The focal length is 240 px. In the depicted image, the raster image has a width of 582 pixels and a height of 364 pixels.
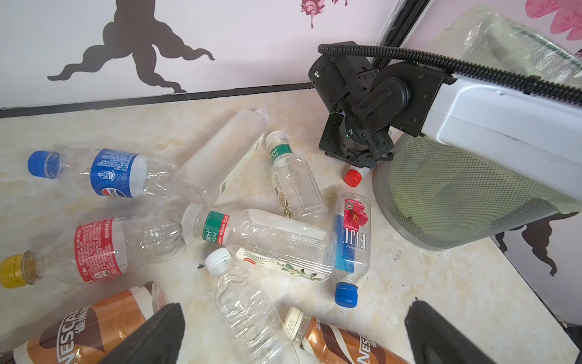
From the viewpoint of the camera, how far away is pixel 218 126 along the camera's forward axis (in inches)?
17.73

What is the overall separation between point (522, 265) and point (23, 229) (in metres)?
0.903

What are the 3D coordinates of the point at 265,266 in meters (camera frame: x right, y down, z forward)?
(-0.035, 0.109, 0.329)

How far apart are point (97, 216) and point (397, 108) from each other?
0.384 m

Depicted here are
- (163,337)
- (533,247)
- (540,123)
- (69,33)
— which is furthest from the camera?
(533,247)

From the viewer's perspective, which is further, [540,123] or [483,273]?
[483,273]

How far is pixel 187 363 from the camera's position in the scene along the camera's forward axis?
26.7 cm

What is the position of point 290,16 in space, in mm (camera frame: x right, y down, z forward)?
(-2, -321, 493)

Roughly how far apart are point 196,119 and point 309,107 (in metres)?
0.254

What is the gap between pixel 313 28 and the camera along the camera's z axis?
543 mm

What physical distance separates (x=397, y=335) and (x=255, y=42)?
1.829 ft

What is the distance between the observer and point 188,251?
326mm

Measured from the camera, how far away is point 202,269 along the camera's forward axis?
0.321 m

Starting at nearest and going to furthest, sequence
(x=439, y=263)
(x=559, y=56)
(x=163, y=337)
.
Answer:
1. (x=163, y=337)
2. (x=559, y=56)
3. (x=439, y=263)

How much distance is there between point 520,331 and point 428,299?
19.0 centimetres

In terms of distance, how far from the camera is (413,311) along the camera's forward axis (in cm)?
9.1

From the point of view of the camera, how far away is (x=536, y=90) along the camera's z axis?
0.593 feet

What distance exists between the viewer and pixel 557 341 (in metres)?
0.434

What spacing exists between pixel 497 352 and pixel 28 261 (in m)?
0.643

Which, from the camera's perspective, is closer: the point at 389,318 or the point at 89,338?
the point at 89,338

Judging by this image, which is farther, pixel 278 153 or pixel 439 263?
pixel 439 263

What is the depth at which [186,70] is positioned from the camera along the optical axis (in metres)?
0.466

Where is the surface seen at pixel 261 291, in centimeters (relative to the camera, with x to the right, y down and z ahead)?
(-3.9, 13.7, 31.9)
